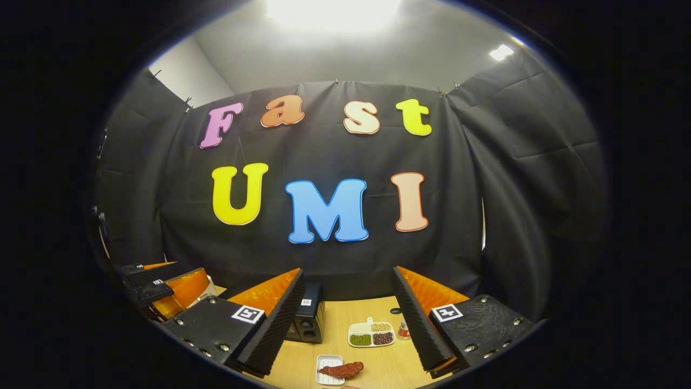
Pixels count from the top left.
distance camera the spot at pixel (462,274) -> 25.6 inches
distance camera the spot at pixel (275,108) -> 29.5 inches
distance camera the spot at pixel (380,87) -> 33.5 inches
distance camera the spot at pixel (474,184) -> 27.4 inches
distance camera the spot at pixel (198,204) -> 25.5 inches
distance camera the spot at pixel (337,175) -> 28.9 inches
